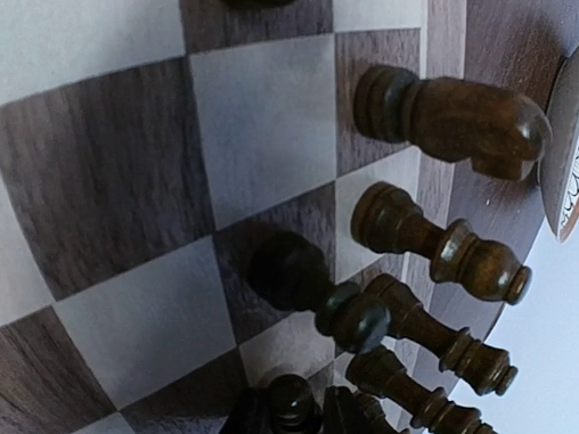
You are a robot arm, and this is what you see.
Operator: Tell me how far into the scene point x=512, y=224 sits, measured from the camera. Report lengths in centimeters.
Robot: 27.6 cm
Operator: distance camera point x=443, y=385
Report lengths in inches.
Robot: 13.6 in
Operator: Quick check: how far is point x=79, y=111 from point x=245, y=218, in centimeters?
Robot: 3.5 cm
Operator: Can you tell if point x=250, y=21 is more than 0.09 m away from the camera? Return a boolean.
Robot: False
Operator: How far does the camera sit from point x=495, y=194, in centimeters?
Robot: 22.3 cm
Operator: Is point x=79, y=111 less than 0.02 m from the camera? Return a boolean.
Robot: False
